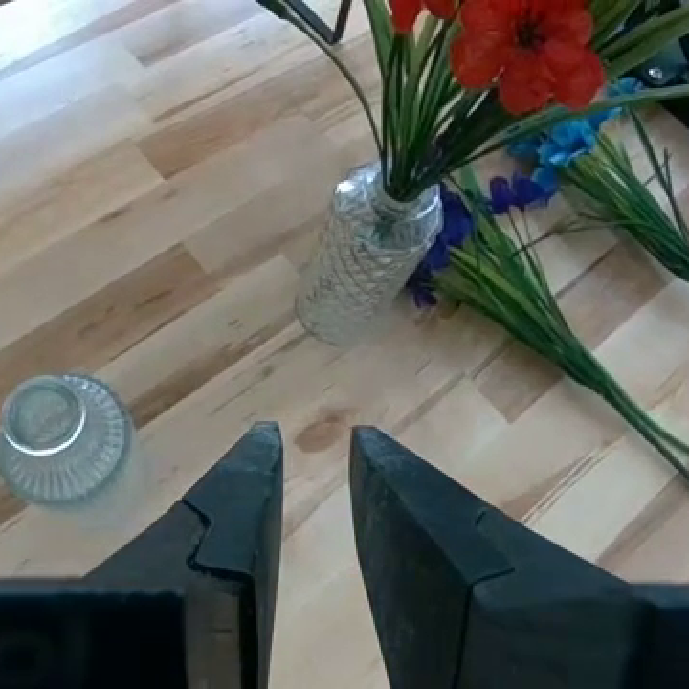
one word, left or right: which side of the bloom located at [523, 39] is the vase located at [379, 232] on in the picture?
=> left
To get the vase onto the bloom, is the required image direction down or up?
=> up
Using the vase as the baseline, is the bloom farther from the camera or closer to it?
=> closer
